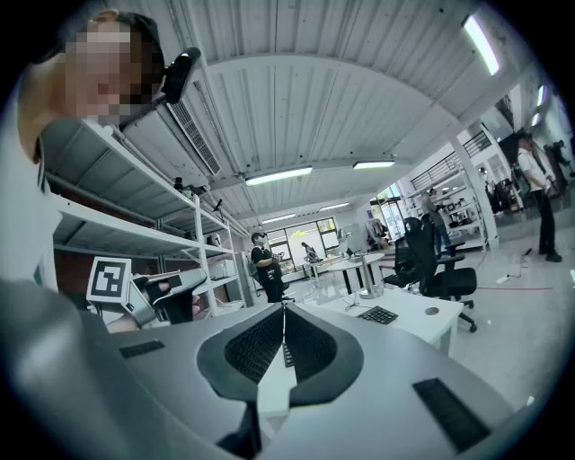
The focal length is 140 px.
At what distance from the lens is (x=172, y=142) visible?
108.7 centimetres

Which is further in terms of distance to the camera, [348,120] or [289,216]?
[289,216]

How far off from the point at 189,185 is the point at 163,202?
107.1cm

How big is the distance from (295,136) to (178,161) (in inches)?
70.34

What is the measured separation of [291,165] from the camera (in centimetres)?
264.4

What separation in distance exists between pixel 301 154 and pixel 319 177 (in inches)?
45.22

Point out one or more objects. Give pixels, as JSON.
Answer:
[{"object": "keyboard", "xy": [378, 314]}, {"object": "office chair", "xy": [445, 266]}, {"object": "table", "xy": [422, 325]}]

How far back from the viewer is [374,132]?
201.7cm

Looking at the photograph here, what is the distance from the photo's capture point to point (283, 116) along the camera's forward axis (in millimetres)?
1547

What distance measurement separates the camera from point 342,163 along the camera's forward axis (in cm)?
272.5

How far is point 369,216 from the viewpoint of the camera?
5.349 meters

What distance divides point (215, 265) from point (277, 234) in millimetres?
3727

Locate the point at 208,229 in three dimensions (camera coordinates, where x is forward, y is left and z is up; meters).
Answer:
(2.038, 1.249, 0.078)

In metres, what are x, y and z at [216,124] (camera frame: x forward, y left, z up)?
(1.392, 0.909, 1.458)

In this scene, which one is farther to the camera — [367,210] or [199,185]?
[367,210]

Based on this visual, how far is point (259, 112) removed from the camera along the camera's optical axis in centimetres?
141.5

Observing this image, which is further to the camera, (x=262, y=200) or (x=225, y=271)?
(x=262, y=200)

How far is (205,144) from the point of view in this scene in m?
1.396
